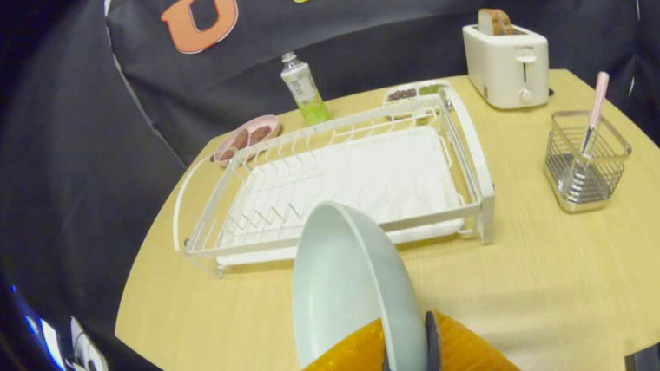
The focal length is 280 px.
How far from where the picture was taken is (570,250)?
8.74 inches

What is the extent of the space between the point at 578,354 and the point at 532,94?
0.493 m

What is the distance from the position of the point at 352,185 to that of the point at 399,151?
0.109 meters

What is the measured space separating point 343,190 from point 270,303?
0.222 metres

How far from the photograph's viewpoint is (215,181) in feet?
2.252

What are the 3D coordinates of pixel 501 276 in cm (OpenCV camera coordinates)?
(17.9, 11.3, 24.4)

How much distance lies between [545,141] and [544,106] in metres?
0.156

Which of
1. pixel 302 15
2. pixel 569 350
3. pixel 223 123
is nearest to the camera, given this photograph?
pixel 569 350

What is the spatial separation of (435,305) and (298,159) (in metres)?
0.402

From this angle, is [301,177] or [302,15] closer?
[301,177]

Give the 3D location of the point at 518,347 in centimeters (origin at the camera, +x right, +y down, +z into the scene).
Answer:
(16.3, 17.7, 17.4)

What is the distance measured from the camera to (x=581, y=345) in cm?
13.8

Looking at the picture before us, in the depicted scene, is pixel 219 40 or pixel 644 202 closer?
pixel 644 202

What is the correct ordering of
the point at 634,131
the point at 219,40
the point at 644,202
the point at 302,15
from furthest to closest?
the point at 219,40 → the point at 302,15 → the point at 634,131 → the point at 644,202

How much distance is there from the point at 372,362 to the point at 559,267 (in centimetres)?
26.6

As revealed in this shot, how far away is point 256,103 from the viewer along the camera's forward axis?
2.957 feet

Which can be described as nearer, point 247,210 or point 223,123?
point 247,210

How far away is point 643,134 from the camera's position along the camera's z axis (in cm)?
26.6

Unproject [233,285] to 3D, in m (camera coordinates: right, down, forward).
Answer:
(-0.157, 0.163, 0.380)

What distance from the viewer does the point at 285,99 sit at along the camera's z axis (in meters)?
0.875

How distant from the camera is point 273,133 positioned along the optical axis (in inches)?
27.28

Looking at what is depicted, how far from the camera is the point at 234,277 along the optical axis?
0.391 m

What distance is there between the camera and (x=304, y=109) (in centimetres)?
62.4
